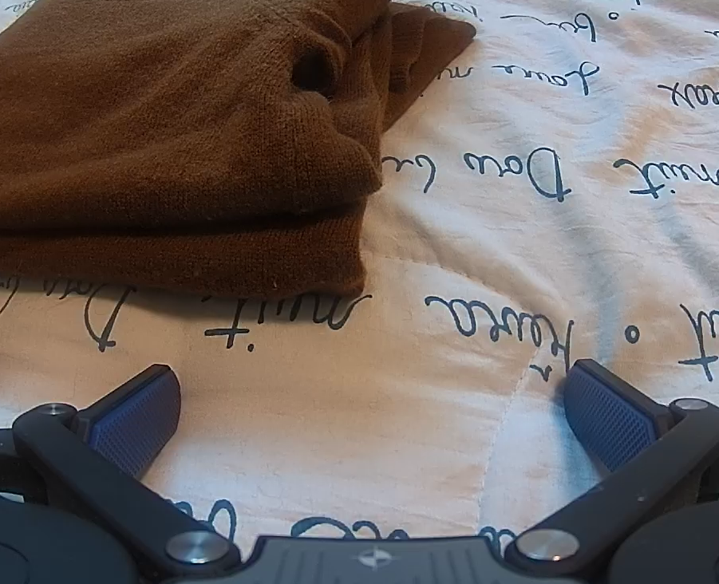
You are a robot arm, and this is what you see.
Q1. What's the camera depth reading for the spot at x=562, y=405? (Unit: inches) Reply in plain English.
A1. Maybe 5.5 inches.

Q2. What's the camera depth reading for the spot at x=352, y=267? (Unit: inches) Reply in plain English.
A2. Maybe 5.8 inches.

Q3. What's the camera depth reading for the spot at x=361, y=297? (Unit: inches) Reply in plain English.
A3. Maybe 6.4 inches.

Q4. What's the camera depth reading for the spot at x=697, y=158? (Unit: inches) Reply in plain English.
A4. Maybe 7.6 inches.

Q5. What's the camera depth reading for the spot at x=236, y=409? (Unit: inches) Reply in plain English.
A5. Maybe 5.6 inches.

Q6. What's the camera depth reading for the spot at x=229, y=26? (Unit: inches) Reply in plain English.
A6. Maybe 7.5 inches.

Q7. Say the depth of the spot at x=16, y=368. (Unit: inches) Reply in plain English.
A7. Close to 6.0 inches.

